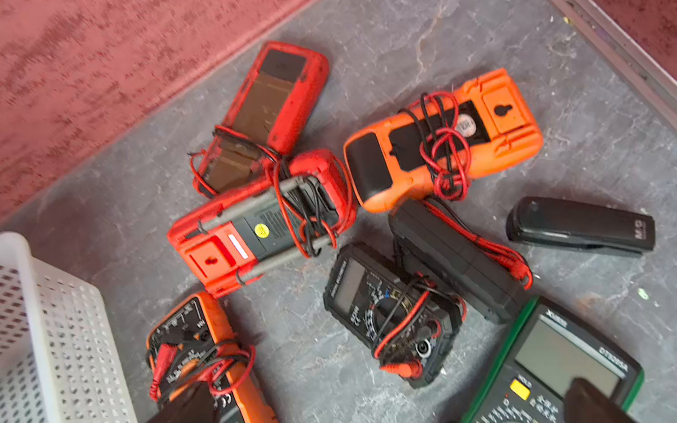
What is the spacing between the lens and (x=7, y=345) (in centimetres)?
46.0

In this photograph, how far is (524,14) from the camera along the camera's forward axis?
13.98 inches

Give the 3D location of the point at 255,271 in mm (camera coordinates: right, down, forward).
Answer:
(-74, 51, 349)

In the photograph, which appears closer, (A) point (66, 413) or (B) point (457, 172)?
(B) point (457, 172)

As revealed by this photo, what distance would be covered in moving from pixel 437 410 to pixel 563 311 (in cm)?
12.9

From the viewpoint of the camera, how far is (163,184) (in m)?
0.486

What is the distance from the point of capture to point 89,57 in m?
0.465

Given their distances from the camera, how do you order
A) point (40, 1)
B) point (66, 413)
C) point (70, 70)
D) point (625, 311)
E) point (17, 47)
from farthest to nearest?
1. point (70, 70)
2. point (17, 47)
3. point (40, 1)
4. point (66, 413)
5. point (625, 311)

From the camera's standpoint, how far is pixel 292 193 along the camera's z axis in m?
0.318

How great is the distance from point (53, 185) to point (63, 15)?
9.49 inches

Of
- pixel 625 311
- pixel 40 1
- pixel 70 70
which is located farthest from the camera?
pixel 70 70

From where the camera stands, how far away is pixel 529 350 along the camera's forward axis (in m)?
0.259

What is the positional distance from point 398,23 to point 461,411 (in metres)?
0.382

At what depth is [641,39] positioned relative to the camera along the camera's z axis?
0.341 meters

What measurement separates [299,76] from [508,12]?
236 millimetres

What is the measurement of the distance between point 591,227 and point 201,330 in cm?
35.0

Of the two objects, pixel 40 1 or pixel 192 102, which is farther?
pixel 192 102

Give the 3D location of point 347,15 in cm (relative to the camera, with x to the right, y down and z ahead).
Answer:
(1.3, -22.9, 44.4)

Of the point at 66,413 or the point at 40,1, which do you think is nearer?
the point at 66,413

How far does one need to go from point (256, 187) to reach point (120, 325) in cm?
25.2

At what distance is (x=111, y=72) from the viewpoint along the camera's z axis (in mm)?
493

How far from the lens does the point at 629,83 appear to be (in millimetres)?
301

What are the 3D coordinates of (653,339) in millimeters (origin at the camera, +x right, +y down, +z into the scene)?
(243, 92, 251)
